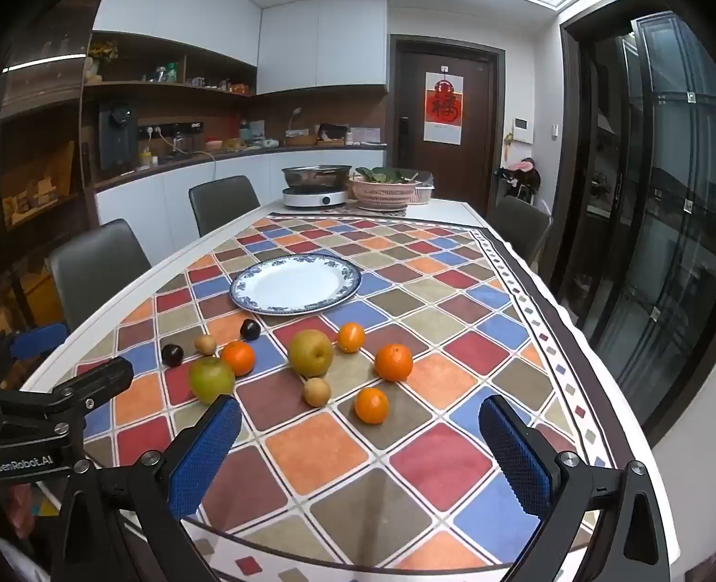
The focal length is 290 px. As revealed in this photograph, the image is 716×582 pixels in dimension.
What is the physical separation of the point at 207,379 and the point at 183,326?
183 millimetres

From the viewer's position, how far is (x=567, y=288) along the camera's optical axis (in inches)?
69.52

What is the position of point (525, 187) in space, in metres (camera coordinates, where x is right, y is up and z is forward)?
(1.271, 0.812, 1.838)

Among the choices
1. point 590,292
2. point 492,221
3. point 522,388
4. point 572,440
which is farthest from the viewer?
point 590,292

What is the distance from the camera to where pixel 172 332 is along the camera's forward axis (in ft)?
1.156

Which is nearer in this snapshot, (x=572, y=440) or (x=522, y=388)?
(x=572, y=440)

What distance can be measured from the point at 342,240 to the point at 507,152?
2.120 metres

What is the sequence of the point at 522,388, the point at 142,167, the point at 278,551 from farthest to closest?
the point at 142,167 → the point at 522,388 → the point at 278,551

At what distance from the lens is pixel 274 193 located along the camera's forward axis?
2.156m

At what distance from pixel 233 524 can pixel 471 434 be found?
217mm

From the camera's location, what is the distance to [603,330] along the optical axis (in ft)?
3.612

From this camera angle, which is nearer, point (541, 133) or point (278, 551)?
point (278, 551)

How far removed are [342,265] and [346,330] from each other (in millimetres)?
220

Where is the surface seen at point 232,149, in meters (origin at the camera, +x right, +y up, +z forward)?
(-0.921, 1.061, 1.815)

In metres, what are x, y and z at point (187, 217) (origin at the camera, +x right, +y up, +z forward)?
(-0.859, 0.386, 1.250)

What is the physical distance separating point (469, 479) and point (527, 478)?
0.533 ft

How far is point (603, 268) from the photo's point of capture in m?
1.213

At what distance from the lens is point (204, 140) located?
1637 mm

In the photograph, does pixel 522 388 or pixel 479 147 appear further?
pixel 479 147

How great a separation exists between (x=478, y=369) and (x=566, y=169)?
6.301 feet

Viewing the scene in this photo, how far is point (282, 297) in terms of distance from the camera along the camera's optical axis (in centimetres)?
43.8

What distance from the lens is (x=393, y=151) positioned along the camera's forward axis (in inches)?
87.72

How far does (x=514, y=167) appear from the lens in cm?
190.8
